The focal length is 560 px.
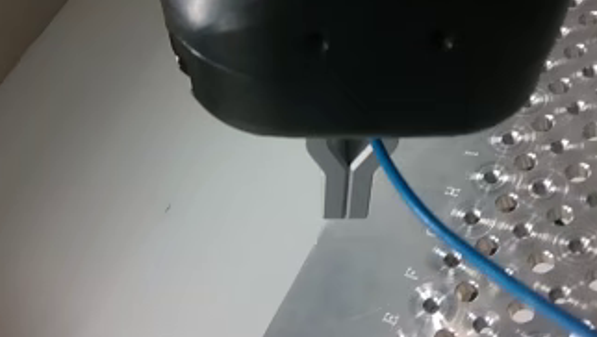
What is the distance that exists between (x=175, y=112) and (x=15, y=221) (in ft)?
1.797

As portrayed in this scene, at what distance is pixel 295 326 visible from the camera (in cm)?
23.6

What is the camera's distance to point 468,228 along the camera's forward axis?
22.7 cm

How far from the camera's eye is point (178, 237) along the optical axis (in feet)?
4.158

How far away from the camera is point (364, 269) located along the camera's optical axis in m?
0.237

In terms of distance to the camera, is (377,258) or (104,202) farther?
(104,202)

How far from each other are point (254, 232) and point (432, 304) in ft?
3.204

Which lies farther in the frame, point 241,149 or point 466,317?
point 241,149

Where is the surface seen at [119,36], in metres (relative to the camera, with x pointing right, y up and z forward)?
(-0.606, 0.449, 1.935)

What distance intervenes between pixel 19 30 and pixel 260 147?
4.603ft

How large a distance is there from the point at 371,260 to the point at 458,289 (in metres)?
0.039

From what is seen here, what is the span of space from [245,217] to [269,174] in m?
0.111

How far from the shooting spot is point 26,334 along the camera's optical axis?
4.270ft

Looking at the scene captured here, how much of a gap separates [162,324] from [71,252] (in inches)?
15.62

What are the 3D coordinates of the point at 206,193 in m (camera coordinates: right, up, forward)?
(-0.214, -0.058, 1.309)

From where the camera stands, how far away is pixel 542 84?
25.0cm

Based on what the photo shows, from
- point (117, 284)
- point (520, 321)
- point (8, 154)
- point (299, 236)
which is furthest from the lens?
point (8, 154)

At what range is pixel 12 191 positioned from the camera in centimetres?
168.3

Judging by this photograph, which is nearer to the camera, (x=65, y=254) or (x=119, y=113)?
(x=65, y=254)

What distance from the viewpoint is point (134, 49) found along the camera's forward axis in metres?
1.838

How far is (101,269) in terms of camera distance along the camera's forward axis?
1322mm

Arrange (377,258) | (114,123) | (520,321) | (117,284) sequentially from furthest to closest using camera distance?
(114,123) > (117,284) > (377,258) > (520,321)

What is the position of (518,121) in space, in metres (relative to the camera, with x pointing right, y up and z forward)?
(0.095, 0.020, 0.244)
